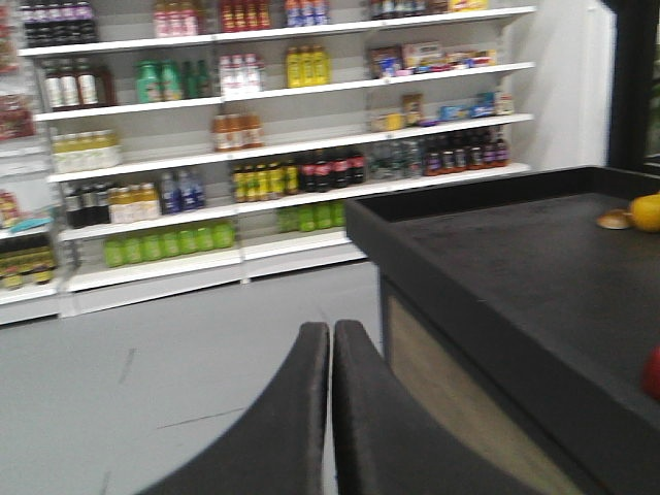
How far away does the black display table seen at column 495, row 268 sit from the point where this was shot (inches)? around 36.0 inches
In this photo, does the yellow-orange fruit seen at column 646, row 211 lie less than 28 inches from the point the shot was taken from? no
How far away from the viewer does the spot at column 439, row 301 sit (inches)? around 29.6 inches
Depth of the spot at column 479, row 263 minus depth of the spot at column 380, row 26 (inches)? around -70.2 inches
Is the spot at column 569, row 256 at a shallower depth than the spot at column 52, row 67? yes
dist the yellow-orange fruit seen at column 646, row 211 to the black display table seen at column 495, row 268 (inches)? around 14.1 inches
